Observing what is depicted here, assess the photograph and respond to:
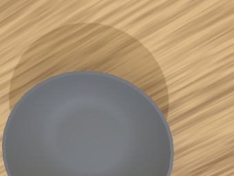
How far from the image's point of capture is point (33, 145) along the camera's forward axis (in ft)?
0.870

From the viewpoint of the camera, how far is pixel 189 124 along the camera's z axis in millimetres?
271

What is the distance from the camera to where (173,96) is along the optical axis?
265 mm

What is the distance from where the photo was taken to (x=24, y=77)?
0.262m

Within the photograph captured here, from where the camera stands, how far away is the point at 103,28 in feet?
0.824

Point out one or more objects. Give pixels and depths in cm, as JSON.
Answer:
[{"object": "bowl", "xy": [87, 150], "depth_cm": 27.5}]

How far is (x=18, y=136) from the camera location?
0.827ft
